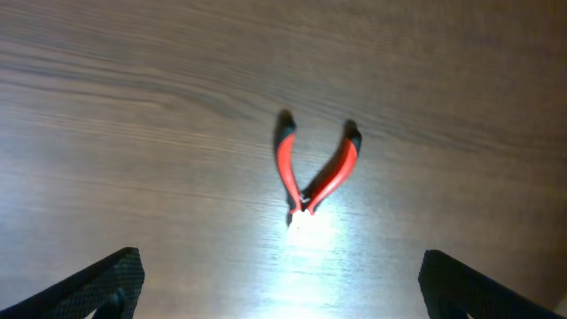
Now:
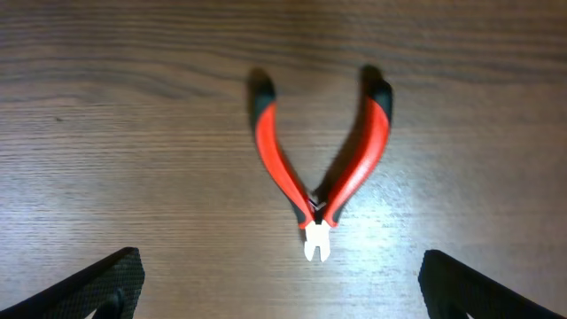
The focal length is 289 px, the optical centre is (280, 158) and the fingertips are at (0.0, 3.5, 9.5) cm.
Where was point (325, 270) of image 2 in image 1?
[296, 246]
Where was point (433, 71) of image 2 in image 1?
[384, 129]
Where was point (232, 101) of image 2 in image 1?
[266, 126]
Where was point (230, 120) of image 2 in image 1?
[260, 137]
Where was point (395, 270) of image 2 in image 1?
[342, 251]
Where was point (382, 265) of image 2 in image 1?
[335, 246]
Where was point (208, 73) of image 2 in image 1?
[255, 107]
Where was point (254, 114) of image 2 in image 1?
[280, 137]
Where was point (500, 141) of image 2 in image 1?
[415, 176]
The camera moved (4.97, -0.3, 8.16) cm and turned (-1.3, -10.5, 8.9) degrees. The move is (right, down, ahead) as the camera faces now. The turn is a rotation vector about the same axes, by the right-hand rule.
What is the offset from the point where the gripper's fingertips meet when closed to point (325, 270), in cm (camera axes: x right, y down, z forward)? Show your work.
Same point in image 1: (296, 246)
Lens distortion: small
Without the rotation = (296, 246) rotated by (1.3, 10.5, -8.9) degrees = (363, 234)
Parallax in x = 363 − 325 = 38 px
Pixels from centre = 363 − 280 = 83 px
Depth = (focal length × move right − pixels from centre × move ahead) ÷ parallax = (289 × 4.97 − 83 × 8.16) ÷ 38 = (1436.33 − 677.28) ÷ 38 = 759.05 ÷ 38 = 20.0 cm
Right of the camera = (x − centre x) × depth ÷ focal length = (325 − 280) × 20.0 ÷ 289 = 3.1 cm
Down from the camera = (y − centre y) × depth ÷ focal length = (270 − 158) × 20.0 ÷ 289 = 7.8 cm
From the fingertips = (right, down, depth) − fingertips = (3.1, 7.8, 20.0) − (0.0, 3.5, 9.5) = (3.1, 4.3, 10.5) cm
If I closed now, would that point be between the fingertips? no
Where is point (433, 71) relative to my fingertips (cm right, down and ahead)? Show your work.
Same point in image 1: (384, 129)
Lens distortion: small
Without the rotation = (384, 129) rotated by (1.3, 10.5, -8.9) degrees = (442, 98)
Parallax in y = 98 − 71 = 27 px
Pixels from centre = 98 − 158 = -60 px
Depth = (focal length × move down − pixels from centre × move ahead) ÷ parallax = (289 × (-0.3) − (-60) × 8.16) ÷ 27 = (-86.7 − (-489.6)) ÷ 27 = 402.9 ÷ 27 = 14.9 cm
Right of the camera ≈ 8.0 cm
Down from the camera ≈ -4.6 cm
From the fingertips = (right, down, depth) − fingertips = (8.0, -4.6, 14.9) − (0.0, 3.5, 9.5) = (8.0, -8.1, 5.4) cm
If I closed now, would that point be between the fingertips? no
